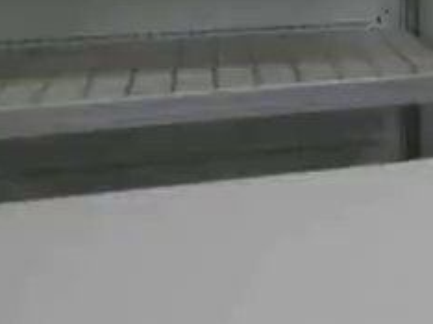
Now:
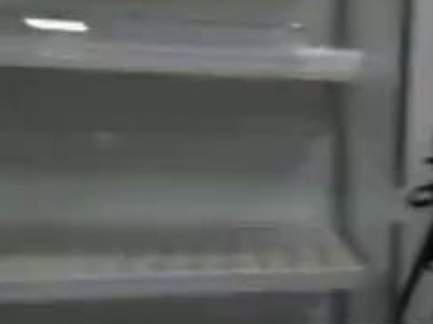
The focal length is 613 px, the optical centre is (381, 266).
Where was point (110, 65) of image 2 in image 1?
out of view
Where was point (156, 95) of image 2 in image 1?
out of view
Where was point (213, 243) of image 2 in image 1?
[266, 50]
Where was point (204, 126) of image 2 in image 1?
out of view
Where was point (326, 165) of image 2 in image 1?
out of view
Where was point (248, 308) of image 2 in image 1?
[307, 131]
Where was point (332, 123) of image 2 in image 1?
out of view
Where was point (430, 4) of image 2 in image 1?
out of view
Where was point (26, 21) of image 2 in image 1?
out of view
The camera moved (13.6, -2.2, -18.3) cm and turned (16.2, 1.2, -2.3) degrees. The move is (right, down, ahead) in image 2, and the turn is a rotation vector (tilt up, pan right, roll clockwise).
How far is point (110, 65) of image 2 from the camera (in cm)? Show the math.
Same point in image 1: out of view, so can't triangulate
Depth by eye ≈ 93.0 cm
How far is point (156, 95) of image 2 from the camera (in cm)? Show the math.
Same point in image 1: out of view, so can't triangulate
Depth by eye ≈ 127.3 cm
